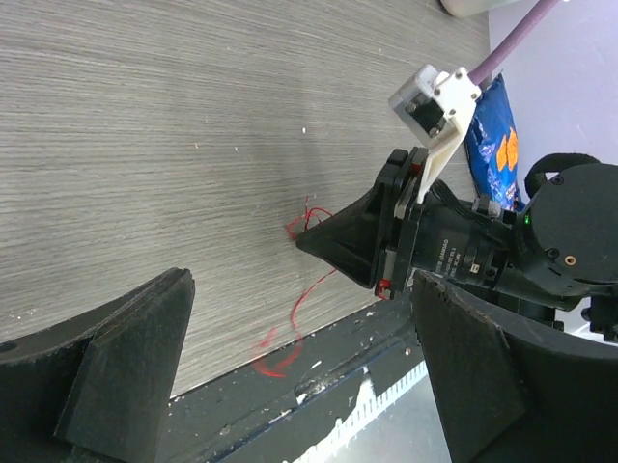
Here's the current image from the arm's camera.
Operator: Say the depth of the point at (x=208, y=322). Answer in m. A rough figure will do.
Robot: In this image, the depth of the point at (x=208, y=322) is roughly 0.28 meters.
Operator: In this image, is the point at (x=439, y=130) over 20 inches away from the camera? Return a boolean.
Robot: False
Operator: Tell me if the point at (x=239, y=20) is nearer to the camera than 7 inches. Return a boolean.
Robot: False
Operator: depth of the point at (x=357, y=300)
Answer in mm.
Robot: The point at (x=357, y=300) is at a depth of 407 millimeters.
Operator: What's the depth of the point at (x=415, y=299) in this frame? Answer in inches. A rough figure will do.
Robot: The distance from the camera to the point at (x=415, y=299) is 6 inches.
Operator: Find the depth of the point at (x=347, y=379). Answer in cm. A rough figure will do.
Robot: Measured from the camera, the point at (x=347, y=379) is 39 centimeters away.
